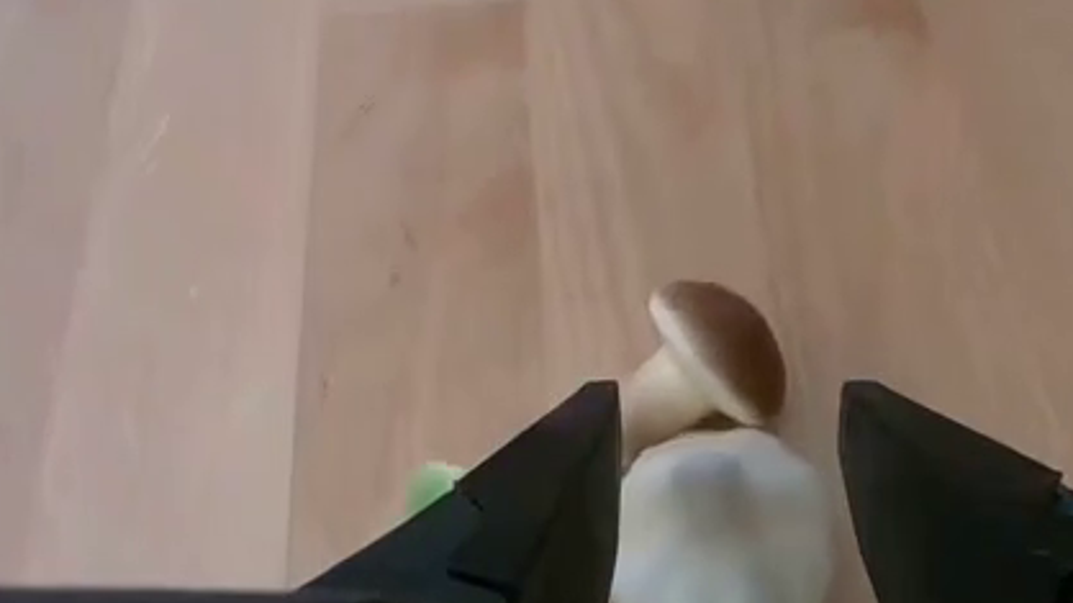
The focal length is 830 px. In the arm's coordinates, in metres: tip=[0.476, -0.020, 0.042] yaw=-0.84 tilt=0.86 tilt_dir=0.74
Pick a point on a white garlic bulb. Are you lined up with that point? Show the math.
White garlic bulb: at (717, 545)
Spot straight below the gripper: (726, 481)
Error right in the image: about -0.002 m
Error up in the image: about -0.008 m
Image right, in the arm's axes = (cos(yaw), sin(yaw)) = (cos(-0.84), sin(-0.84)) = (0.667, -0.745)
Image up, in the arm's axes = (-sin(yaw), cos(yaw)) = (0.745, 0.667)
Move = error right * image right + error up * image up = -0.002 * (0.667, -0.745) + (-0.008) * (0.745, 0.667) = (-0.007, -0.004) m
Goal = tip + move = (0.476, -0.020) + (-0.007, -0.004) = (0.469, -0.024) m
Length of the move = sqrt((-0.007)^2 + (-0.004)^2) = 0.008 m
Lined up (within 0.02 m)? 0.008 < 0.02, so yes
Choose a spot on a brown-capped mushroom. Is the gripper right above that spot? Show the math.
Brown-capped mushroom: at (704, 360)
Spot straight below the gripper: (726, 481)
Error right in the image: about -0.002 m
Error up in the image: about 0.020 m
Image right, in the arm's axes = (cos(yaw), sin(yaw)) = (cos(-0.84), sin(-0.84)) = (0.667, -0.745)
Image up, in the arm's axes = (-sin(yaw), cos(yaw)) = (0.745, 0.667)
Move = error right * image right + error up * image up = -0.002 * (0.667, -0.745) + 0.020 * (0.745, 0.667) = (0.014, 0.015) m
Goal = tip + move = (0.476, -0.020) + (0.014, 0.015) = (0.490, -0.005) m
Length of the move = sqrt(0.014^2 + 0.015^2) = 0.021 m
Lined up (within 0.02 m)? 0.021 >= 0.02, so no
